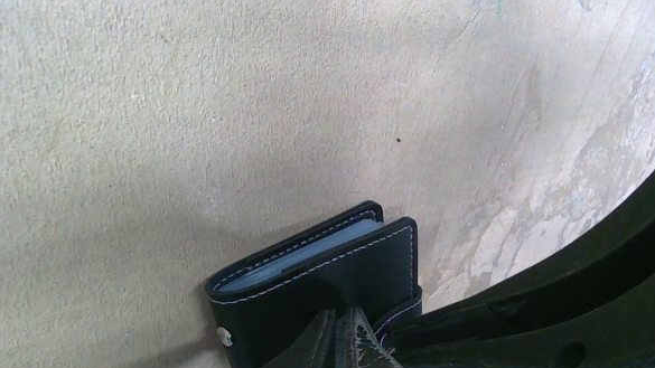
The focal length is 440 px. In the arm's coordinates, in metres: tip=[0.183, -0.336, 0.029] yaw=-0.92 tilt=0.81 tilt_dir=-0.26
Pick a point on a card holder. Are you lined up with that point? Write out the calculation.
Card holder: at (349, 262)
Going straight down, the gripper lands at: (306, 296)
Error right in the image ≈ 0.007 m
Error up in the image ≈ 0.017 m
Image right, in the arm's axes = (cos(yaw), sin(yaw)) = (cos(-0.92), sin(-0.92)) = (0.606, -0.796)
Image up, in the arm's axes = (-sin(yaw), cos(yaw)) = (0.796, 0.606)
Move = error right × image right + error up × image up = 0.007 × (0.606, -0.796) + 0.017 × (0.796, 0.606) = (0.018, 0.005) m
New position = tip + move = (0.183, -0.336) + (0.018, 0.005) = (0.201, -0.331) m
Distance to move = √(0.018² + 0.005²) = 0.019 m
Lined up (within 0.02 m)? 0.019 < 0.02, so yes
